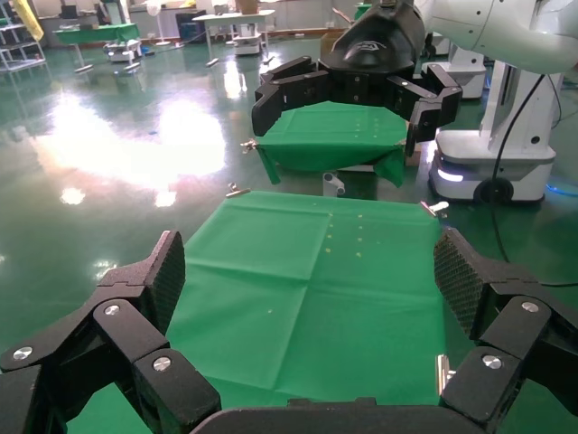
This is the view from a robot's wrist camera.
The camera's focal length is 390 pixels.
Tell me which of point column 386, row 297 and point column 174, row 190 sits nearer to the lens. point column 386, row 297
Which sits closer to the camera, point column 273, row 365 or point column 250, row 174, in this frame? point column 273, row 365
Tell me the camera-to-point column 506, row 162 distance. 1.98 m
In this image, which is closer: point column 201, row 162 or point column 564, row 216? point column 564, row 216
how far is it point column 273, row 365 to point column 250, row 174 2.20 m
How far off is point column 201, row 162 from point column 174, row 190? 0.45 m
